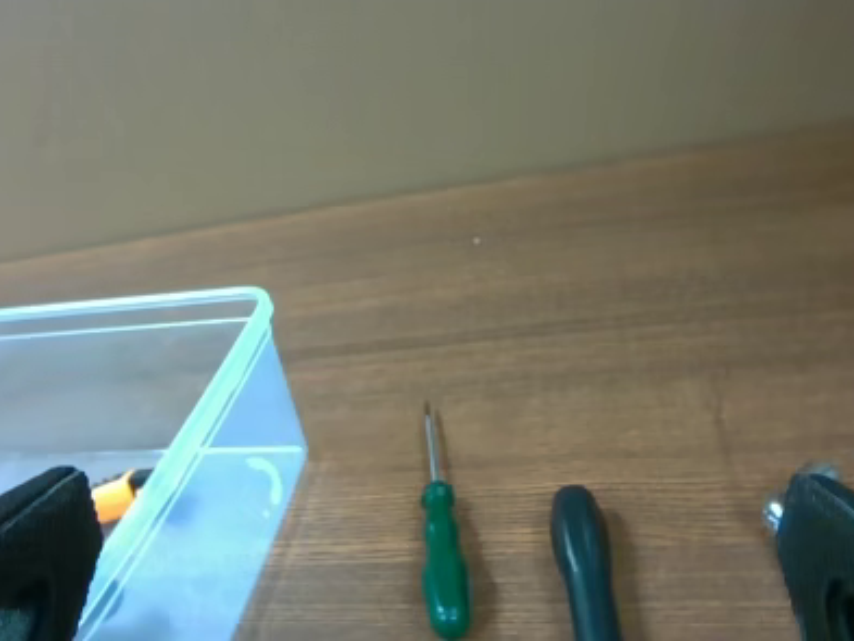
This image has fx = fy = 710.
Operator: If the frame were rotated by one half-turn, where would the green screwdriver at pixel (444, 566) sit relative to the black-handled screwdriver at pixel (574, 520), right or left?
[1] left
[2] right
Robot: [2]
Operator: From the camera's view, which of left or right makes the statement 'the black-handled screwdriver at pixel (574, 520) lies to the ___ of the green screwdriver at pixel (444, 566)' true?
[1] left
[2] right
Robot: [2]
